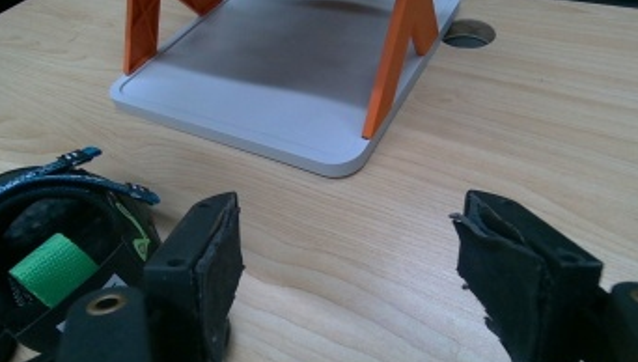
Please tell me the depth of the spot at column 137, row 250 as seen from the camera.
17.1 centimetres

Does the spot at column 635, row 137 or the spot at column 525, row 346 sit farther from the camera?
The spot at column 635, row 137

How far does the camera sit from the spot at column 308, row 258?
23.6 centimetres

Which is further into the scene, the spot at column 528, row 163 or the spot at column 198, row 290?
The spot at column 528, row 163

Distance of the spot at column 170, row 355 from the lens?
7.1 centimetres

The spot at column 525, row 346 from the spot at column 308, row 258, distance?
16.8 centimetres

